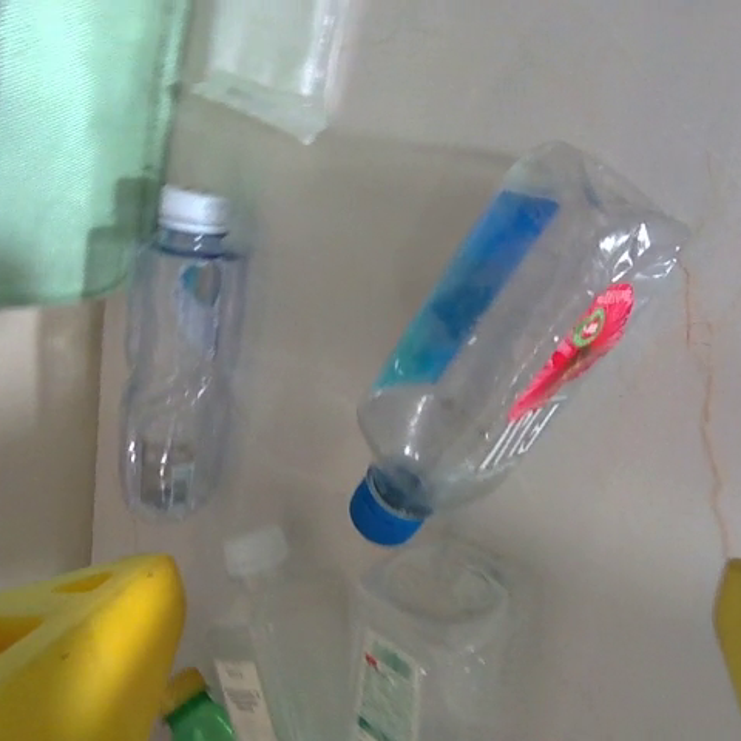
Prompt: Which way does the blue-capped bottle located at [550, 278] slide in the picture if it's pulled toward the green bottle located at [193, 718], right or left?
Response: left

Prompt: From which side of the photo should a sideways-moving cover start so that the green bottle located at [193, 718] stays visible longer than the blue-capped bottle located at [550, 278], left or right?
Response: right

